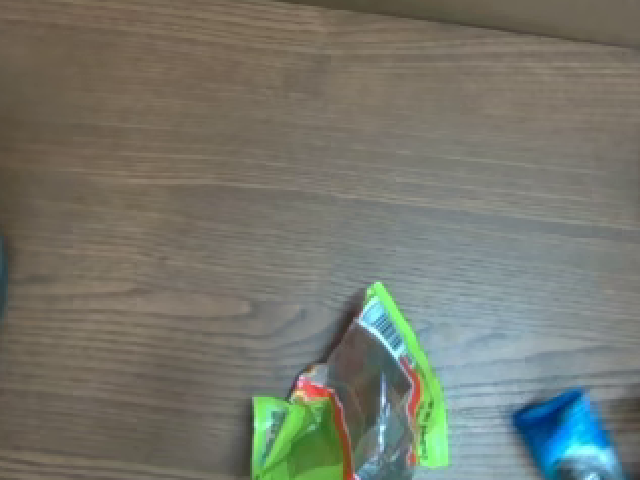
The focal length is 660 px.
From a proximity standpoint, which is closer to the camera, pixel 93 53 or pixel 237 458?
pixel 237 458

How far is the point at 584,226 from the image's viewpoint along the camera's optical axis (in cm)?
50.7

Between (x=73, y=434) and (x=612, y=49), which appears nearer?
(x=73, y=434)

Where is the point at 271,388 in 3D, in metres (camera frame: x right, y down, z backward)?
(-0.034, 0.106, -0.463)

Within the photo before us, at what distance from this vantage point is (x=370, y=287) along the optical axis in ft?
1.598

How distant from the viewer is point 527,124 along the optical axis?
53.2 cm

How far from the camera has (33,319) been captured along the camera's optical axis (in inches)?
18.66

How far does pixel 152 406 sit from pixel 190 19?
1.029 feet

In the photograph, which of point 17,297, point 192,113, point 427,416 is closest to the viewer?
point 427,416

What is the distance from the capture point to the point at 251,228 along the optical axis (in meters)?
0.499

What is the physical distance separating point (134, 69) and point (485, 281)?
32.4 centimetres

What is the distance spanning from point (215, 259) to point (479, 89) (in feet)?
0.834

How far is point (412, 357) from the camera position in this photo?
0.429 m

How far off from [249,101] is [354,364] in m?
0.231

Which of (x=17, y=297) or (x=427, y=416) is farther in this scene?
(x=17, y=297)

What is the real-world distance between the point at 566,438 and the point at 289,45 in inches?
14.52

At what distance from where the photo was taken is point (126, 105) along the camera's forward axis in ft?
1.730

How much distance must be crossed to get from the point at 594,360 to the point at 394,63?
11.10 inches

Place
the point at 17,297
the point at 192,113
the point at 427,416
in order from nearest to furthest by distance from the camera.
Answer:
1. the point at 427,416
2. the point at 17,297
3. the point at 192,113

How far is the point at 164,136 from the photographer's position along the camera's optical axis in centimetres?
52.0

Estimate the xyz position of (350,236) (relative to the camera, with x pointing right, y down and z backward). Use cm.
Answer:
(2.3, -0.2, -49.9)

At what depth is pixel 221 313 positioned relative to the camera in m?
0.479

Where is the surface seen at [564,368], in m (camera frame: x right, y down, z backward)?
(0.180, 0.094, -0.473)
